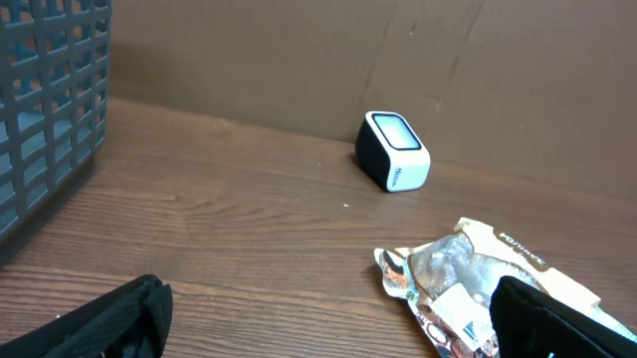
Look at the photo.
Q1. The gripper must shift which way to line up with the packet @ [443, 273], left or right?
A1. right

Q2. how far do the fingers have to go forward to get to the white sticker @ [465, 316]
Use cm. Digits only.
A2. 13.2

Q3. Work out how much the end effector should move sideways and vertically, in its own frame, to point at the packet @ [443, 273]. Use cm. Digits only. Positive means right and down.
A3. (+12.5, +15.7)

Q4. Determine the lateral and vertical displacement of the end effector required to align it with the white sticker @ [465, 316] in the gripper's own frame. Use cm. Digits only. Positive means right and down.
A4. (+12.9, +16.3)

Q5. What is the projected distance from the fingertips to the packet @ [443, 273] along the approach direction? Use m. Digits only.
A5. 0.180

